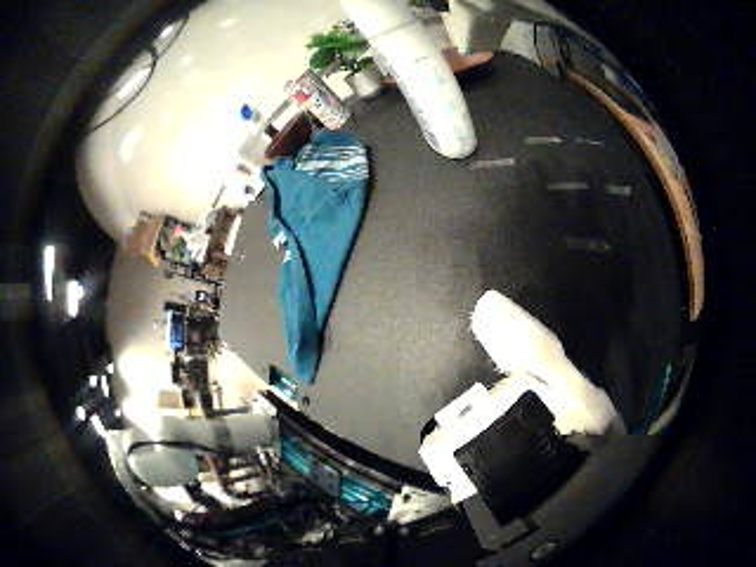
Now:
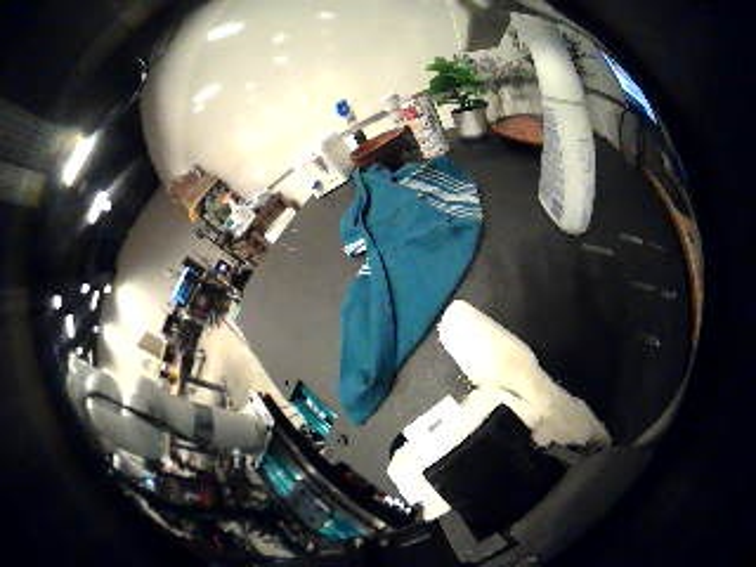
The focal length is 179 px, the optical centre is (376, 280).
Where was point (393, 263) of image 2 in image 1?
[305, 242]
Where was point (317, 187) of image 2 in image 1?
[250, 191]
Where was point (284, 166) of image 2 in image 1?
[216, 182]
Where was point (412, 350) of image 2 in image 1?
[328, 313]
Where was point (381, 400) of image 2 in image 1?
[318, 359]
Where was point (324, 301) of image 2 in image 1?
[271, 292]
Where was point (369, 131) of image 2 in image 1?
[280, 122]
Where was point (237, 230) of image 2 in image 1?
[198, 256]
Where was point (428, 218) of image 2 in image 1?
[321, 192]
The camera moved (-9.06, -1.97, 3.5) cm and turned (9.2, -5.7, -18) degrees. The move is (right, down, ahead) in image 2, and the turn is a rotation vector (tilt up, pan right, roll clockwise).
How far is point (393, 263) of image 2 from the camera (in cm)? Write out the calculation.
Same point in image 1: (305, 242)
Lens distortion: small
Corrected for the turn = (305, 242) rotated by (-9.2, 5.7, 18) degrees = (336, 255)
Parallax in x = 336 - 393 = -57 px
Pixels from centre = 336 - 376 = -40 px
Depth = (focal length · move right - pixels from centre · move ahead) / parallax = (179 · (-9.06) - (-40) · 3.5) / (-57) = (-1621.74 - (-140)) / (-57) = -1481.74 / (-57) = 26.0 cm
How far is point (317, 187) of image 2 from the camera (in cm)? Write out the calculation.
Same point in image 1: (250, 191)
Lens distortion: too large to triangulate
Estimated depth ≈ 61.9 cm
